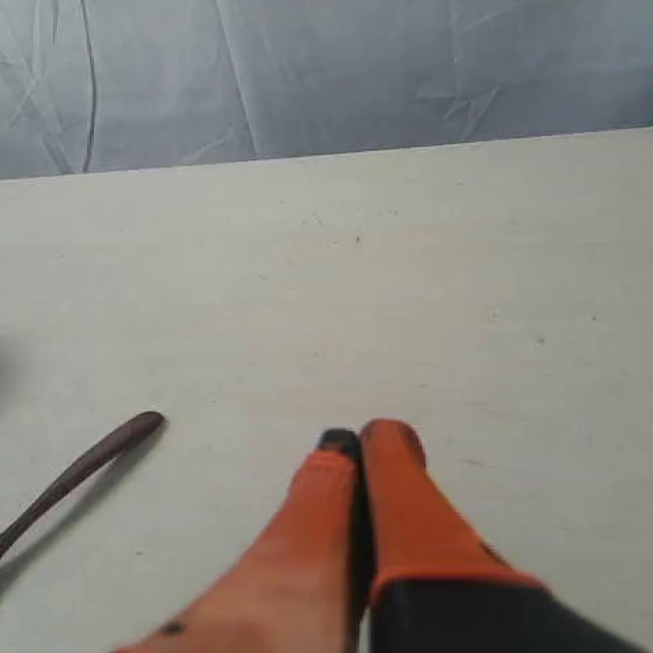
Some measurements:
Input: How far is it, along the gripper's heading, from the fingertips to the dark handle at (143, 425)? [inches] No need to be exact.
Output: Approximately 9 in
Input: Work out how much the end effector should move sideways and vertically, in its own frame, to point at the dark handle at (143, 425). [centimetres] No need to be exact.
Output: Left: 12 cm; down: 13 cm
